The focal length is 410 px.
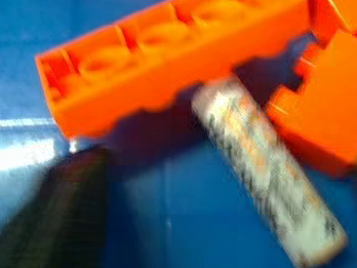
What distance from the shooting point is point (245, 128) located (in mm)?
93

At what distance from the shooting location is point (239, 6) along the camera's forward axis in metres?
0.098

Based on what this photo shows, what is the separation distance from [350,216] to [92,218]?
0.204 feet

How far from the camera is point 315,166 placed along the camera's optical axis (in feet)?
0.333

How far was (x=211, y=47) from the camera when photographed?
0.300ft

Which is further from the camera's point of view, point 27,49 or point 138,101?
point 27,49

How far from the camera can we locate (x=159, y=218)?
98 mm

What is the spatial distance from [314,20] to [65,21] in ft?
0.229

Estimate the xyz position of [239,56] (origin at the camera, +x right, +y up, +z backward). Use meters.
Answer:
(0.014, 0.018, -0.096)

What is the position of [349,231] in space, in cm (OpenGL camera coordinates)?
(4.1, -2.3, -9.8)

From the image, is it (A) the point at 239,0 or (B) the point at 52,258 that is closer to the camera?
(B) the point at 52,258

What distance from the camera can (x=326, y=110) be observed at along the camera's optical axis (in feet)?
0.311

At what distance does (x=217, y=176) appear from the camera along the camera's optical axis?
101 millimetres

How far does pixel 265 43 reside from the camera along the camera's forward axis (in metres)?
0.097

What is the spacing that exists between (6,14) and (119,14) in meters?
0.033

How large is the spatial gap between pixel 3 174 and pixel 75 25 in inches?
1.79

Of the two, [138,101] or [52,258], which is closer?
[52,258]
